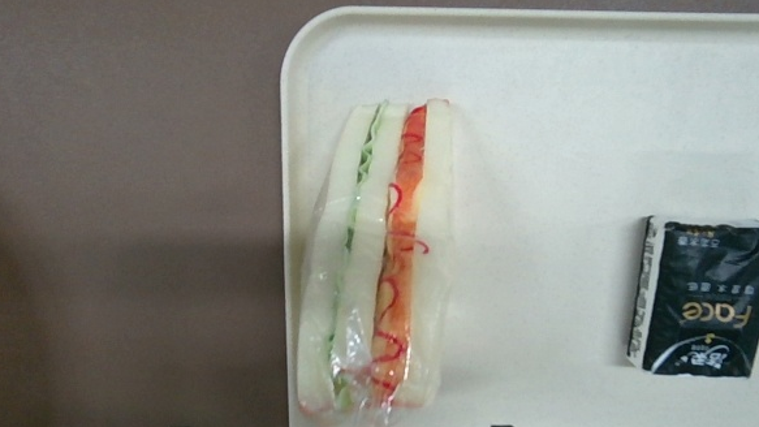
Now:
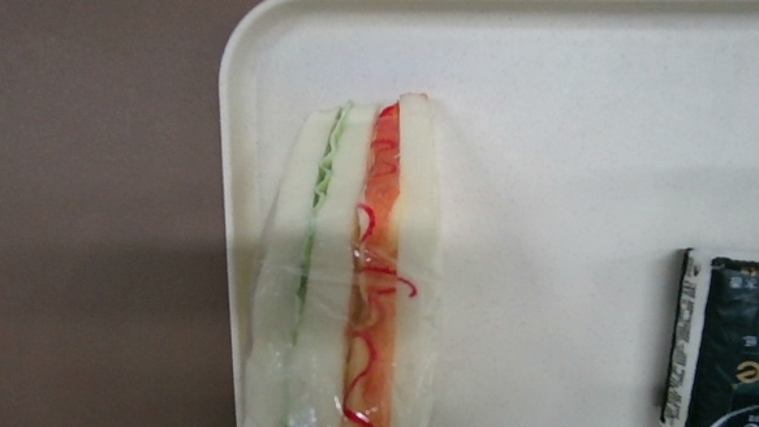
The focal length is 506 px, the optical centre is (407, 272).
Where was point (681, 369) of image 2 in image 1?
[642, 311]
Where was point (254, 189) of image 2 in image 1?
[304, 165]
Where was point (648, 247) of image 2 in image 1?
[619, 215]
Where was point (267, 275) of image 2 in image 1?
[330, 227]
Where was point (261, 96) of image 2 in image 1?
[311, 91]
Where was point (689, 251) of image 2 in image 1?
[650, 218]
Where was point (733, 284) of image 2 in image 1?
[680, 242]
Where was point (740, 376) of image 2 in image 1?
[685, 314]
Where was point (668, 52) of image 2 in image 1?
[636, 59]
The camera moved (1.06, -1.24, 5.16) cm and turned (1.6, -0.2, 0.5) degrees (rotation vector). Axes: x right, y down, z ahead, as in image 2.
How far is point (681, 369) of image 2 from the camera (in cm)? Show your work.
Same point in image 1: (642, 311)
Lens distortion: small
With the camera's turn undone = (642, 311) rotated by (-1.6, 0.2, -0.5) degrees = (645, 323)
Shift in y = 323 - 369 = -46 px
Pixels from centre = 323 - 272 = 51 px
Depth = (focal length × move down - pixels from centre × move ahead) / shift = (506 × (-1.24) - 51 × 5.16) / (-46) = (-627.44 - 263.16) / (-46) = -890.6 / (-46) = 19.4 cm
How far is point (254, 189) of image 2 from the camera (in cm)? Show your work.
Same point in image 1: (304, 165)
Lens distortion: small
With the camera's turn undone = (304, 165) rotated by (-1.6, 0.2, -0.5) degrees = (306, 181)
Shift in x = 306 - 254 = 52 px
Pixels from centre = 306 - 407 = -101 px
Depth = (focal length × move right - pixels from centre × move ahead) / shift = (506 × 1.06 - (-101) × 5.16) / 52 = (536.36 - (-521.16)) / 52 = 1057.52 / 52 = 20.3 cm
